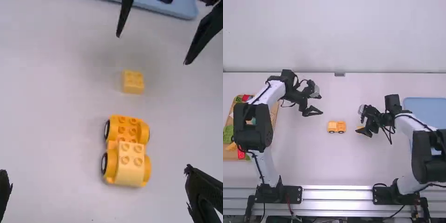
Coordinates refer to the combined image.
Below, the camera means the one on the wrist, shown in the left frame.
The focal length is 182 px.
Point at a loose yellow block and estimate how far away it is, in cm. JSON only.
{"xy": [134, 81], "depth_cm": 30.9}
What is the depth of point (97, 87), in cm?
31.3
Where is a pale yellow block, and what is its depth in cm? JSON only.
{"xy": [131, 162], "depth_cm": 21.6}
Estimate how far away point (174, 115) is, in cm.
31.0
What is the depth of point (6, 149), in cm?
23.8
